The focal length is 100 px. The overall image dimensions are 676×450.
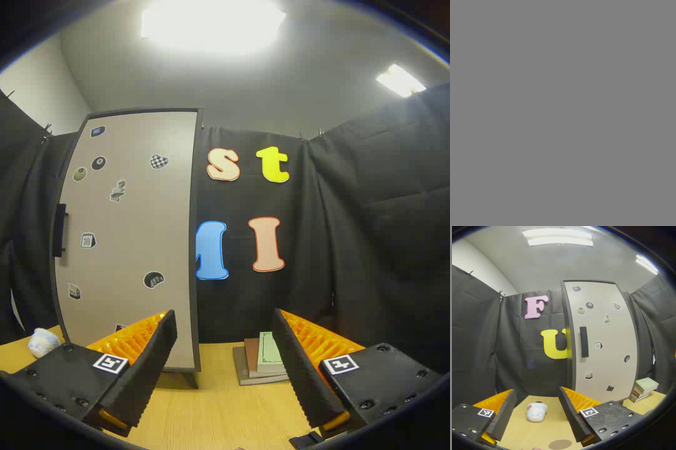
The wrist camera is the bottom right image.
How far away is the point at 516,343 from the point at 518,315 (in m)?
0.400

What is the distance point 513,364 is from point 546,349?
412mm

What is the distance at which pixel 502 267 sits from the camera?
171.2 cm

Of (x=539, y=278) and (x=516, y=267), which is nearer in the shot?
(x=516, y=267)

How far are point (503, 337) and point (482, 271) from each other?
1934 mm

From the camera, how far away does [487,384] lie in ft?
2.214

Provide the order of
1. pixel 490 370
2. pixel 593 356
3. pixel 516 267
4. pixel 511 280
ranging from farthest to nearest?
pixel 511 280 > pixel 516 267 > pixel 490 370 > pixel 593 356

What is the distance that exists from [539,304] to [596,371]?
106.6cm

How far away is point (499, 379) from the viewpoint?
2.819ft

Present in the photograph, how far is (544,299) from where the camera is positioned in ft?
3.836

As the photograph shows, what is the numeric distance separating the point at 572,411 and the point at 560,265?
10.055 ft

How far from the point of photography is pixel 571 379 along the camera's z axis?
0.443m

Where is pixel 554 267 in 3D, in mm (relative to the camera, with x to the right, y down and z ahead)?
(-99, -2231, 2118)

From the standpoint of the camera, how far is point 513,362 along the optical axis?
93.3cm

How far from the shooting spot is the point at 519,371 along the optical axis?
0.918m

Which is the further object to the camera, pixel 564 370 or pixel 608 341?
pixel 564 370

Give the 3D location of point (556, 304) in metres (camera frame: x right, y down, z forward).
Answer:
(-0.075, -0.468, 1.157)

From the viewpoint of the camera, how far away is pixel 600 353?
444 mm

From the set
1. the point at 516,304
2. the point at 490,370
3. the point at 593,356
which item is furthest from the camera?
the point at 516,304

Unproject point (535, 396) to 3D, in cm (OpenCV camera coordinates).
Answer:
(-25.8, 72.6, 87.5)

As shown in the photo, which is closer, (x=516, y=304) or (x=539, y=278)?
(x=516, y=304)

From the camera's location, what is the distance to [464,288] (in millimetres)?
494

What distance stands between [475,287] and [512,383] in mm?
1371
